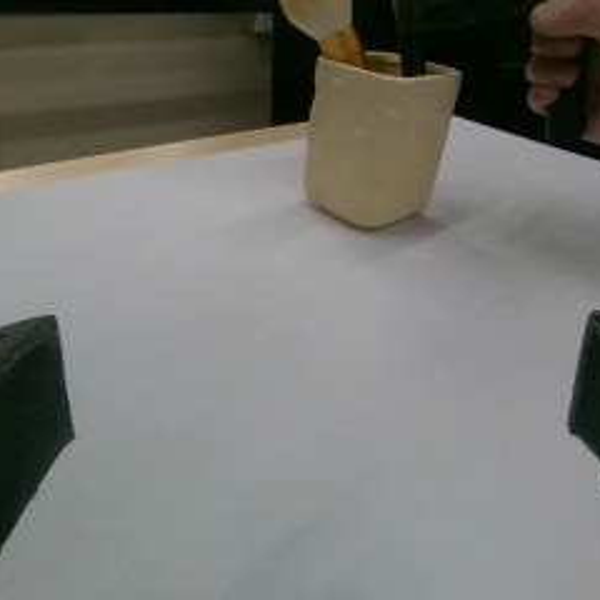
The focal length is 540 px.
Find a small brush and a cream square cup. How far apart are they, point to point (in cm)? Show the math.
Small brush: at (326, 31), depth ≈ 35.2 cm
Cream square cup: at (381, 113), depth ≈ 34.9 cm
Difference across the image ≈ 6.5 cm
Depth difference = 35.2 - 34.9 = 0.3 cm
Total distance = √(difference across the image² + depth difference²) = √(6.5² + 0.3²) = 6.5 cm
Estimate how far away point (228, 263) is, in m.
0.345
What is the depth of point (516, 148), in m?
0.603
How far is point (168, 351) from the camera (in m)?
0.269
